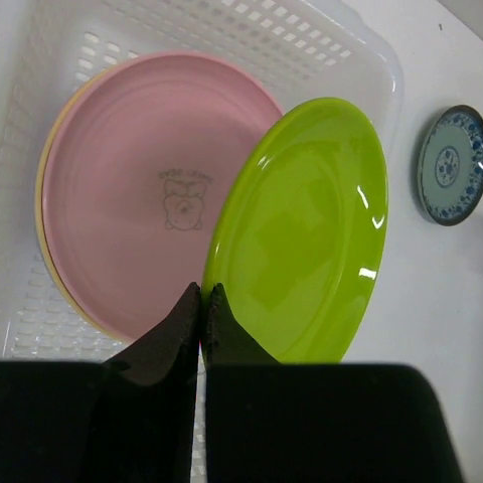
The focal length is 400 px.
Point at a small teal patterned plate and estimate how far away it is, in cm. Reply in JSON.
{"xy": [455, 155], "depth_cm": 51.2}
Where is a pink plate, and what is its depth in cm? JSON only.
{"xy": [151, 150], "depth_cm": 25.6}
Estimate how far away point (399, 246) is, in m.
0.491
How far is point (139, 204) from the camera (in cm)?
25.9
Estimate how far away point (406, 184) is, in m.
0.475
